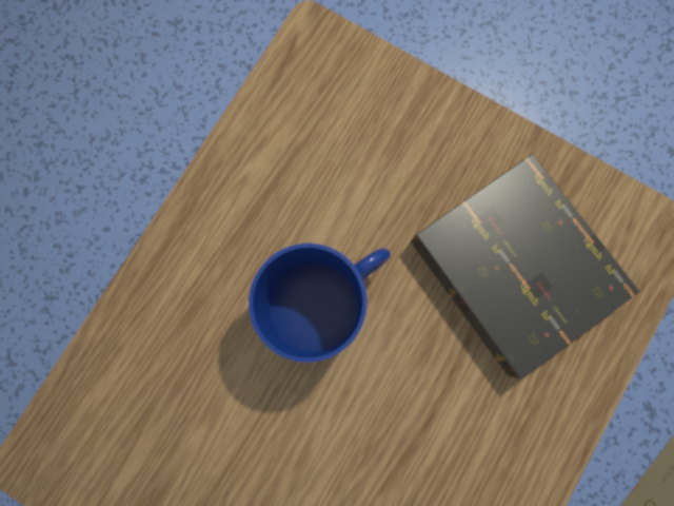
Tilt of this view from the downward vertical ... 8 deg
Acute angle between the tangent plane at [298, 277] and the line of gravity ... 90 deg
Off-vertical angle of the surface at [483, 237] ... 90 deg
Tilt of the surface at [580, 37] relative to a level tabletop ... 0 deg
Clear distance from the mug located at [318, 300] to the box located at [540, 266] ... 29 mm
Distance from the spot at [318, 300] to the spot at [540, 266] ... 182 mm
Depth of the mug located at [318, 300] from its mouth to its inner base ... 84 mm
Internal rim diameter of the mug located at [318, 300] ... 75 mm
